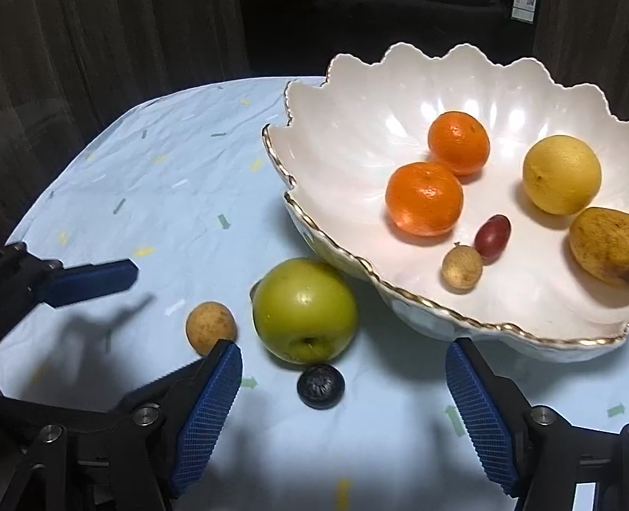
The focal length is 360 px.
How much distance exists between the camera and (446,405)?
14.9 centimetres

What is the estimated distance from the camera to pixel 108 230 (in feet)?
0.803

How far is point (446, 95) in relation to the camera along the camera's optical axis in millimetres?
276

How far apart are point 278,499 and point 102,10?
589mm

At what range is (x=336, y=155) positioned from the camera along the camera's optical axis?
0.780 ft

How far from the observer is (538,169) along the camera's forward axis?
186 millimetres

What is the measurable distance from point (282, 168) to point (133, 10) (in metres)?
0.499

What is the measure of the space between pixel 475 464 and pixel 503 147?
0.245 metres

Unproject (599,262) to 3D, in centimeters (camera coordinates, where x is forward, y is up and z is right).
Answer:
(14.8, -0.5, 15.1)

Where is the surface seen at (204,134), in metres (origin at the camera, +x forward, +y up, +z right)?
(0.320, 0.115, -0.108)

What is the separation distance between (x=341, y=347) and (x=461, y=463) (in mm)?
77

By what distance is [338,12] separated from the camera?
0.584 meters

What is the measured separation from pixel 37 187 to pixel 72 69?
164 mm

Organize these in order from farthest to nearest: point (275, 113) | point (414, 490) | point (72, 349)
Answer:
point (275, 113)
point (72, 349)
point (414, 490)

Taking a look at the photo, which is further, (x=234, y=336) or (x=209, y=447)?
(x=234, y=336)

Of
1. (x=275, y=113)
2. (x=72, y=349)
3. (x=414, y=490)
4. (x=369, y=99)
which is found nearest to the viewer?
(x=414, y=490)

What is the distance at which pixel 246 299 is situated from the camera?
0.199m

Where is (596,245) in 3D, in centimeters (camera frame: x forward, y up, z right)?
(15.1, 0.5, 15.2)

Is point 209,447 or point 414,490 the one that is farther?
point 414,490

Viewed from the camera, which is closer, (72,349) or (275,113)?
(72,349)

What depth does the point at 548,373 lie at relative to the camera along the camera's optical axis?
147mm

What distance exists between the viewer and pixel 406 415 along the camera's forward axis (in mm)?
149

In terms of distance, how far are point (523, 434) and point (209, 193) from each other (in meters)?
0.250
